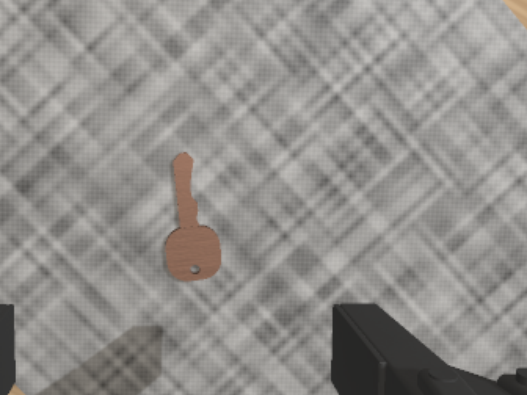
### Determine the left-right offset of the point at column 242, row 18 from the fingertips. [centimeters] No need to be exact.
right 3

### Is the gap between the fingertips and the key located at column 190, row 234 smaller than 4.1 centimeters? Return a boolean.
false

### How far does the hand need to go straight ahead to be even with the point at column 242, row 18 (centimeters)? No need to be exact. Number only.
9

